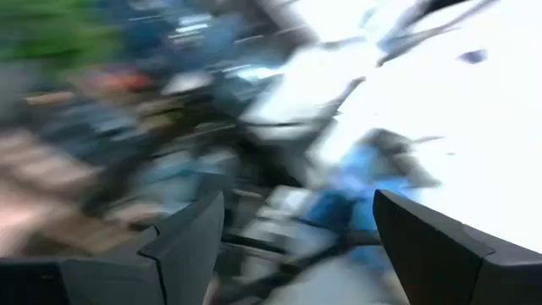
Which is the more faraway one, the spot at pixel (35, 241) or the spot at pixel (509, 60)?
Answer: the spot at pixel (509, 60)
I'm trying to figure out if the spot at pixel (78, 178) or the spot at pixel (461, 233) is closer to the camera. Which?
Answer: the spot at pixel (461, 233)
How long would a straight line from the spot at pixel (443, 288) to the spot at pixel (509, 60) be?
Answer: about 268.4 centimetres
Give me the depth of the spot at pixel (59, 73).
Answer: about 50.7 centimetres
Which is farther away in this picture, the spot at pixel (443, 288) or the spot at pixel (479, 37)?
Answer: the spot at pixel (479, 37)
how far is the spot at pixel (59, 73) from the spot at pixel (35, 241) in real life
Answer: about 32.0 centimetres
